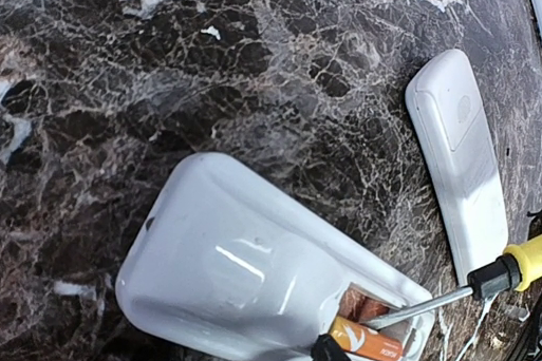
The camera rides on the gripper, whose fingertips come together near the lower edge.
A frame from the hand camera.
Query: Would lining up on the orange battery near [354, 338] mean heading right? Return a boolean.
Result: true
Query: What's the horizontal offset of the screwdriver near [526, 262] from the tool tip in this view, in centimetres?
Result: right by 10.2 centimetres
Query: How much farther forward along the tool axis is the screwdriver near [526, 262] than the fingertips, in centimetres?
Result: 1.5 centimetres
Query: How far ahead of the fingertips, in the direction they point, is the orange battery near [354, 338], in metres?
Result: 0.010 metres
